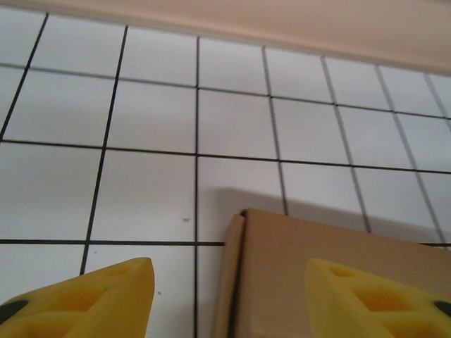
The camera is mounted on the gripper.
Query: Checking alignment with the cardboard at 261,301: does the arm go left or right?
Result: The cardboard at 261,301? right.
Query: In the wrist camera's image, what's the vertical gap between the cardboard at 261,301 and the gripper's pointing direction? A rough figure will do.
Result: Go 10 centimeters down.
Query: What is the projected distance from the fingertips to the cardboard at 261,301 along the approach direction? A rough figure will do.
Result: Around 7 centimeters to go.
